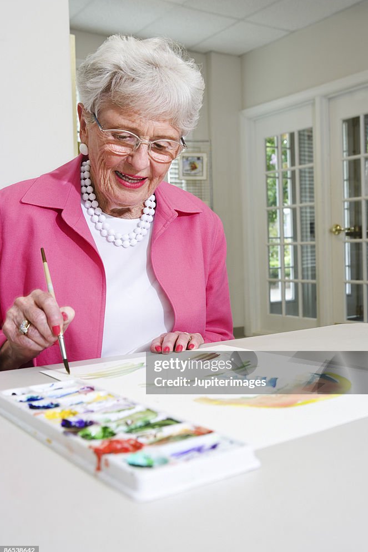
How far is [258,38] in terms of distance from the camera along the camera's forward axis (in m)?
4.81

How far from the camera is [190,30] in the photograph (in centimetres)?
457

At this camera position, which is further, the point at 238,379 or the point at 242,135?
the point at 242,135

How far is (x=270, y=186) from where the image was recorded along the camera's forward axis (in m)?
5.15

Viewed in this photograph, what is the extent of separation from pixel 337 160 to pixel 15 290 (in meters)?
3.74

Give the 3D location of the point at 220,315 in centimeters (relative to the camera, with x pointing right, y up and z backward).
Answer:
(10, -10, -147)

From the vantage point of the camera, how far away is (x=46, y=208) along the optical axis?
1.23 metres

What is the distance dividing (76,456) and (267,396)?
0.28 m

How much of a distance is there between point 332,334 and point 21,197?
0.75 meters

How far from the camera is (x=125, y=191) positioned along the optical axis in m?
1.27

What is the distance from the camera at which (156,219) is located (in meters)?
1.39

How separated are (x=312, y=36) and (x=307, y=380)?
4342 mm

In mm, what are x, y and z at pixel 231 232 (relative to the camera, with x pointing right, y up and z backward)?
(457, 412, -5309)

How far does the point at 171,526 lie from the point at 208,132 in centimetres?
501

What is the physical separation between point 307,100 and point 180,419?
14.7ft

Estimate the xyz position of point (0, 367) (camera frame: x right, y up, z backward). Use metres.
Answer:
(-0.35, -0.18, -1.07)

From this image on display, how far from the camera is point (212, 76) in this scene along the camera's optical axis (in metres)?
5.13

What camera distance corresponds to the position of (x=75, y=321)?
119cm

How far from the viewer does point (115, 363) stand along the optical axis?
0.94 meters

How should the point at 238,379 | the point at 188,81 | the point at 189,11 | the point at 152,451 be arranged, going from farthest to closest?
1. the point at 189,11
2. the point at 188,81
3. the point at 238,379
4. the point at 152,451

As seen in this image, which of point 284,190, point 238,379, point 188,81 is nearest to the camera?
point 238,379

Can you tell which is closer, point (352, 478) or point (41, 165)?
point (352, 478)
